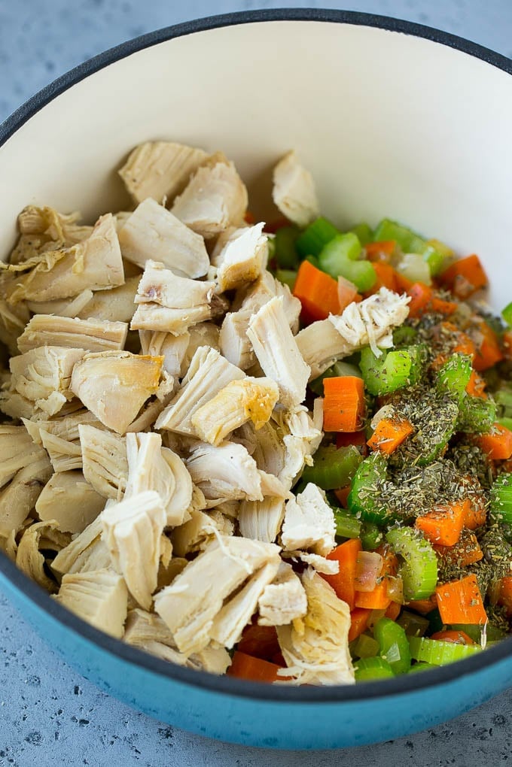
[request] What length does the green celery piece at pixel (440,650) have?
A: 5 centimetres B: 9 centimetres C: 2 centimetres D: 1 centimetre
[reply] C: 2 centimetres
[request] How long is the cooked chicken piece at pixel (209,588), measured along its longest visible side?
A: 4 centimetres B: 2 centimetres
[reply] A: 4 centimetres
[request] How much distance separates the camera from the cooked chicken piece at pixel (209,588)?
A: 37 centimetres B: 23 centimetres
[reply] A: 37 centimetres
[request] How long is the diced carrot at pixel (345,571) at its longest point? Round it.
[reply] 2 centimetres.
[request] Would the cooked chicken piece at pixel (209,588) make it through a 1 centimetre-wide passage?
A: No B: Yes
[reply] A: No
[request] How far into the scene is the green celery piece at pixel (440,650), counting from the camera?
A: 40 centimetres B: 22 centimetres
[reply] A: 40 centimetres
